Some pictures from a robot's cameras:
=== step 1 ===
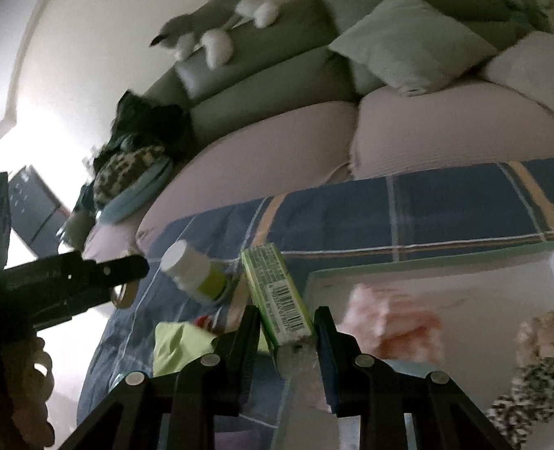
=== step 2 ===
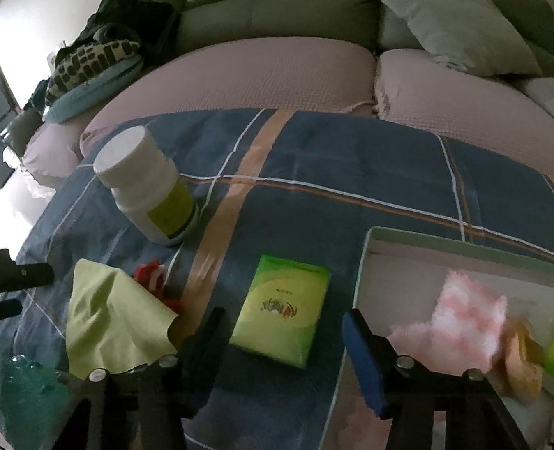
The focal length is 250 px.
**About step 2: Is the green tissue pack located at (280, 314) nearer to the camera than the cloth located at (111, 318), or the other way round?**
the green tissue pack

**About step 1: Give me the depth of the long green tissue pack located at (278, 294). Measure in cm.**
12 cm

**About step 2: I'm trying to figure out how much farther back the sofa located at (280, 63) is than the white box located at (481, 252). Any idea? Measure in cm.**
32 cm

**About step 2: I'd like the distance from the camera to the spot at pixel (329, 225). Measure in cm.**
20 cm

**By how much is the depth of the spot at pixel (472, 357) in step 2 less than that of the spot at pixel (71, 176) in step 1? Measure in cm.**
212 cm

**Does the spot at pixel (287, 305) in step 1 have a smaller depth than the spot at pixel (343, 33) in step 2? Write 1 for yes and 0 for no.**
1

